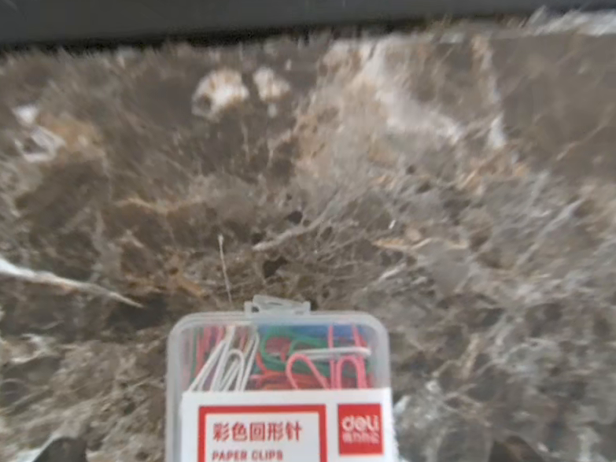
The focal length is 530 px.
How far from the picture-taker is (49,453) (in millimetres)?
90

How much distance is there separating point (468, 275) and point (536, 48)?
0.068 metres

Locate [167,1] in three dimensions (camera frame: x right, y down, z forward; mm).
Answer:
(-48, -73, 171)

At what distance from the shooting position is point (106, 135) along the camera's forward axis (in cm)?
14.9

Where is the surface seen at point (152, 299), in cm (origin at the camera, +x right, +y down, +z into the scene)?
(-4.3, 1.7, 14.7)

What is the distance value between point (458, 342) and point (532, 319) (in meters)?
0.022

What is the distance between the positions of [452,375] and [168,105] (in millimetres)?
106

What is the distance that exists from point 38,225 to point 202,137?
0.051 metres

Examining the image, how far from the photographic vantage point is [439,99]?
0.156 m

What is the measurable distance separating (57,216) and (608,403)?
15.9cm

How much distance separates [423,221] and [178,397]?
3.09 inches

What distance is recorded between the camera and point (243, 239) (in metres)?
0.150

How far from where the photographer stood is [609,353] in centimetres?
15.3

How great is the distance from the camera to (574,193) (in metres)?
0.156

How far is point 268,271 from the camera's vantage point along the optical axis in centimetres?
15.0

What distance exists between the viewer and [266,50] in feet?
0.505

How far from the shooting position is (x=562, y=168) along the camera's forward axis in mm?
156

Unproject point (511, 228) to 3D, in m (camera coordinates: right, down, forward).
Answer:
(0.058, -0.002, 0.154)
